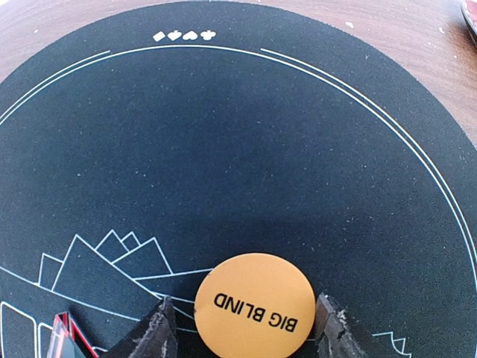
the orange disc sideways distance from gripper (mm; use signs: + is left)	-3
